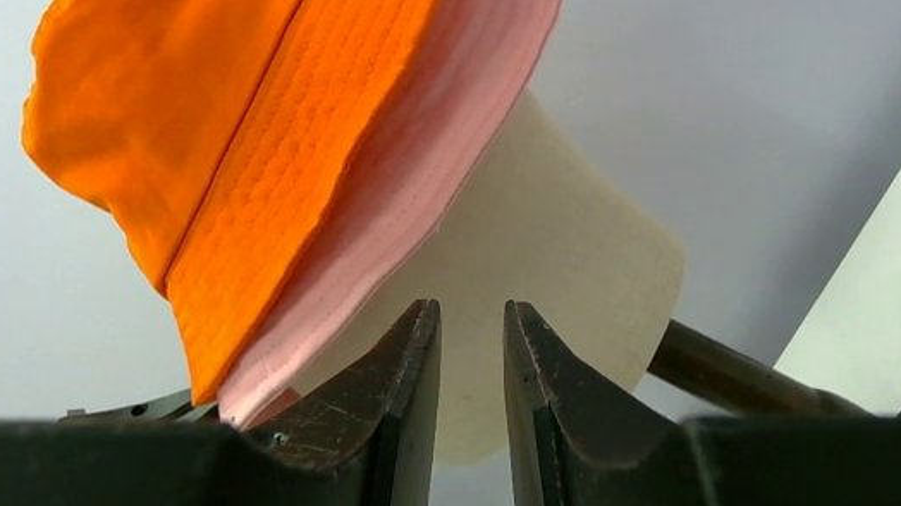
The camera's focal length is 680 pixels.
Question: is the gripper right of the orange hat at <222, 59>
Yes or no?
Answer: yes

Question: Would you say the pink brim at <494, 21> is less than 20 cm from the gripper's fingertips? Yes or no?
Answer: yes

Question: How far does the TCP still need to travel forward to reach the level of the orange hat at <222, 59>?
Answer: 13.4 cm

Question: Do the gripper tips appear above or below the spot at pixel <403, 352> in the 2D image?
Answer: above

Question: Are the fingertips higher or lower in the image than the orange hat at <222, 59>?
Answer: lower

